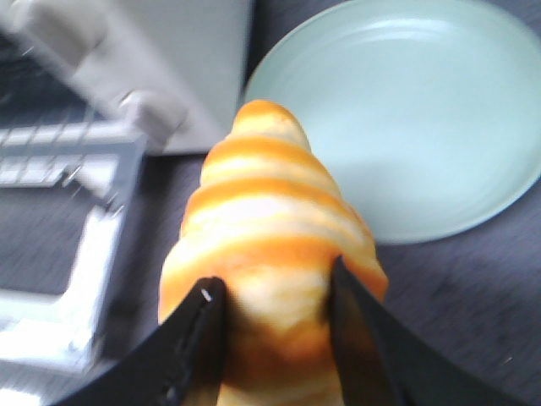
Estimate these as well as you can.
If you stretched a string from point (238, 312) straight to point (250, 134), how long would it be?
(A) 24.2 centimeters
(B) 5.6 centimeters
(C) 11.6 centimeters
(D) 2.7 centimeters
(B)
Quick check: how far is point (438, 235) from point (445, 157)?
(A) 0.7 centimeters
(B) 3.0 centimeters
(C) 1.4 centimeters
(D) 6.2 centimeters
(D)
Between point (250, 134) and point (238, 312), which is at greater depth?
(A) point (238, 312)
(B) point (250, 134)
(B)
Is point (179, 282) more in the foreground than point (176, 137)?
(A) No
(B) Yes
(B)
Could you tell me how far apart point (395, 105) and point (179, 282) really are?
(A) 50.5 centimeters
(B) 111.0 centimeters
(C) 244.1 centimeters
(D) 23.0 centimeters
(D)
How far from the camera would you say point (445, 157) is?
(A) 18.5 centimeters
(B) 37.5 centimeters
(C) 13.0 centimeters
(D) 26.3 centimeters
(D)
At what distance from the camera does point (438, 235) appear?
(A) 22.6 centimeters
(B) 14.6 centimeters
(A)
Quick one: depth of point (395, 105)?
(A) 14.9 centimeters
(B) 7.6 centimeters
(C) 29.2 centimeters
(C)
